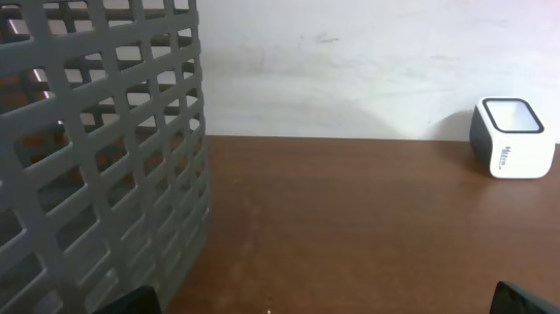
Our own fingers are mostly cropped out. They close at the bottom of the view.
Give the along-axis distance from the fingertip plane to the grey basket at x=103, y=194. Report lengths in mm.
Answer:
88
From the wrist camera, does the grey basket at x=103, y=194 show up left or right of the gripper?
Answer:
left
